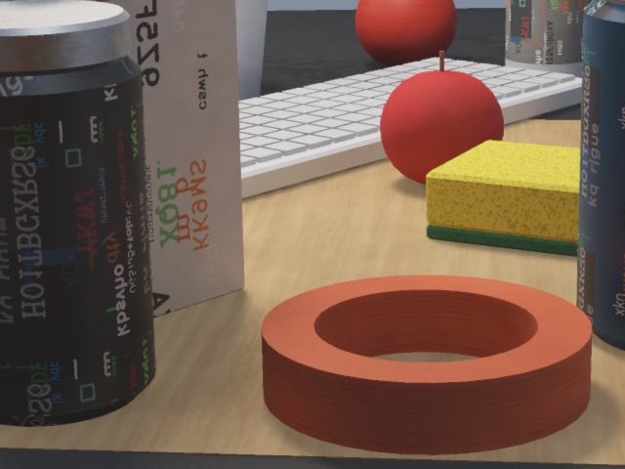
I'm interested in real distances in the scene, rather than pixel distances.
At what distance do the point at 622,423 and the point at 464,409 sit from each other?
6.0 centimetres

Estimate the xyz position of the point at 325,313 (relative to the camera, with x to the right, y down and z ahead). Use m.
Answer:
(0.005, 0.027, 0.581)

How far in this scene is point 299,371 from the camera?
1.740 feet

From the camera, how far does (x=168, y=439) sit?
533 millimetres

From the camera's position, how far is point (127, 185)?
0.54 m

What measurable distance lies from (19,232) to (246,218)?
0.28 metres

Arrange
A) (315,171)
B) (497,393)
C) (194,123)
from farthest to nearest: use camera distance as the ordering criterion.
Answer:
1. (315,171)
2. (194,123)
3. (497,393)

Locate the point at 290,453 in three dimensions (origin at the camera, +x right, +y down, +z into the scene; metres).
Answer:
(-0.007, 0.069, 0.520)

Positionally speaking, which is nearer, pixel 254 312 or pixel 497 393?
pixel 497 393

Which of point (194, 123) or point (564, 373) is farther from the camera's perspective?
point (194, 123)

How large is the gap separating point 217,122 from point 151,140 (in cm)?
3.4

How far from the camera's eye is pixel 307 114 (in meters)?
0.94

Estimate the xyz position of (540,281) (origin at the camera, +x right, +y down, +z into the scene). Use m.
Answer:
(0.094, 0.020, 0.686)

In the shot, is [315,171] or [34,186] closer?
[34,186]

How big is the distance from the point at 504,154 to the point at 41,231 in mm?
307

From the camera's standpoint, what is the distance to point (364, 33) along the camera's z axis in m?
1.15

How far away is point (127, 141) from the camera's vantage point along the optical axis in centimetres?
53.5

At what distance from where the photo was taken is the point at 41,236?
522 mm

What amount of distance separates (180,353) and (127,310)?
69 millimetres

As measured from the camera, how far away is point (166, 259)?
64.9cm

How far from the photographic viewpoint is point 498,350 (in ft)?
1.95

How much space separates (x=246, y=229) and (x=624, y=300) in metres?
0.23

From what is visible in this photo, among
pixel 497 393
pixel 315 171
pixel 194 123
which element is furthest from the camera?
pixel 315 171
